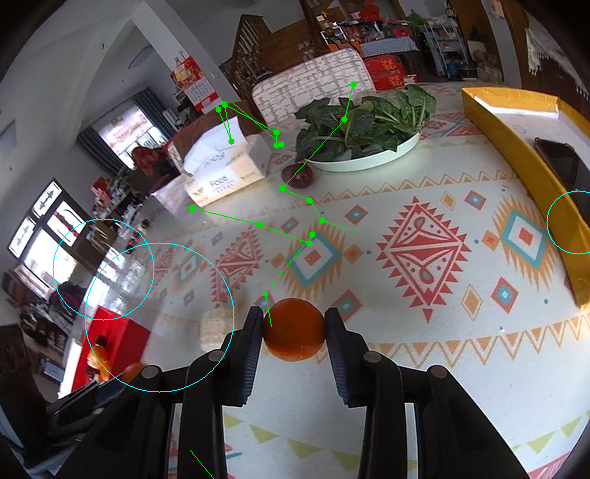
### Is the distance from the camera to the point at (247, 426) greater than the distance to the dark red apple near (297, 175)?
No.

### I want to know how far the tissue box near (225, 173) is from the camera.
Roughly 0.325 m.

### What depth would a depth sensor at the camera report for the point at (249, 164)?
0.312 m from the camera.

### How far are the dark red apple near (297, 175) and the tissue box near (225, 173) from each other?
0.137 m or so.

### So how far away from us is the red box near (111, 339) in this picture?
About 0.290 m from the camera.

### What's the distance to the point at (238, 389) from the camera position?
Around 0.065 m.

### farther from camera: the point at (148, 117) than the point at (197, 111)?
Yes.

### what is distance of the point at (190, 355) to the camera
That's 0.190 m.

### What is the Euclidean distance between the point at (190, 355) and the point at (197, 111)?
About 2.950 m apart.

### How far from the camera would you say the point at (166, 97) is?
The depth is 5.076 m.

